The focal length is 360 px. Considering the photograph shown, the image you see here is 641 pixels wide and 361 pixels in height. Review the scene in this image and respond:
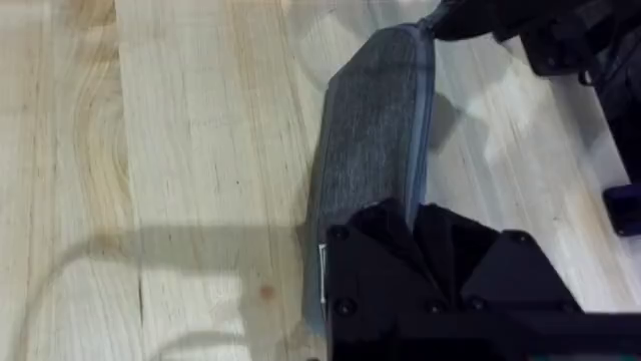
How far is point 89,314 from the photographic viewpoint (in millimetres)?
239

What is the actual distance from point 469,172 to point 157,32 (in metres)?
0.289

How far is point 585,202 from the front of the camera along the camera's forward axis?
341 mm

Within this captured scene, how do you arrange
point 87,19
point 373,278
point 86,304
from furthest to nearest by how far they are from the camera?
point 87,19 → point 86,304 → point 373,278

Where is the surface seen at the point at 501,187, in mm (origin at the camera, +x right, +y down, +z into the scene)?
(165, 3, 327)

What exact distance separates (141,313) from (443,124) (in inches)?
11.20

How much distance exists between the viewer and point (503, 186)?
328mm

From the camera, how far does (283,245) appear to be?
0.903 ft

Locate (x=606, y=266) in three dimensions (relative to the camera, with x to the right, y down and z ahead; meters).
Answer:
(0.260, 0.074, 0.328)

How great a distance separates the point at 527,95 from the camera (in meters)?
0.359

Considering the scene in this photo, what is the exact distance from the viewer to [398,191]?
19.2 cm

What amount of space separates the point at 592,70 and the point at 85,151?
47.4 cm

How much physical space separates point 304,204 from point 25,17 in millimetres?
256

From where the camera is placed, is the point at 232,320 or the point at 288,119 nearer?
the point at 232,320

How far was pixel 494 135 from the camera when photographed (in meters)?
0.339

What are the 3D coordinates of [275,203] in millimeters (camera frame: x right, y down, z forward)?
(-32, 15, 282)

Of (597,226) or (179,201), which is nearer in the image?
(179,201)

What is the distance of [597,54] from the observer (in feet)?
1.217

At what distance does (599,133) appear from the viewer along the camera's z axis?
0.366 m

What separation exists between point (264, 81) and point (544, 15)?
0.200 m

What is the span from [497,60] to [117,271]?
38.1 centimetres

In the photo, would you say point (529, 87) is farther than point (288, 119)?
Yes

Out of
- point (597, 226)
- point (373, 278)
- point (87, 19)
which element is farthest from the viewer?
point (597, 226)
